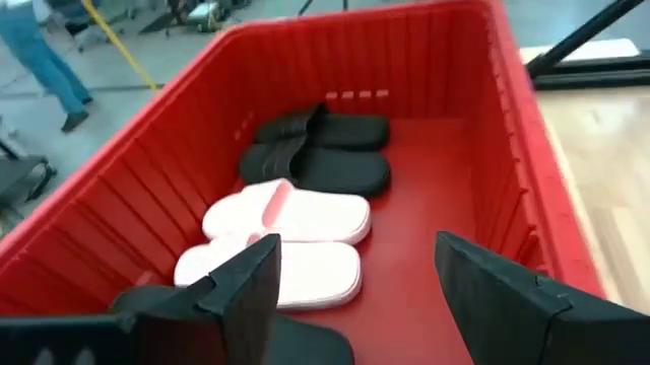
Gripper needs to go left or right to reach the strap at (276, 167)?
left
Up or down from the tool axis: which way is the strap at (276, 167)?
down
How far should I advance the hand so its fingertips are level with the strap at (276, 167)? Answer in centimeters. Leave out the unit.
39.4
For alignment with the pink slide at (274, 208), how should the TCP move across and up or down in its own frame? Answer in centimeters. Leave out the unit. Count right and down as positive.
-8.6, 13.4
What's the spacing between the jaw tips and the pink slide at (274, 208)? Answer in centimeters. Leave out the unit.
36.6
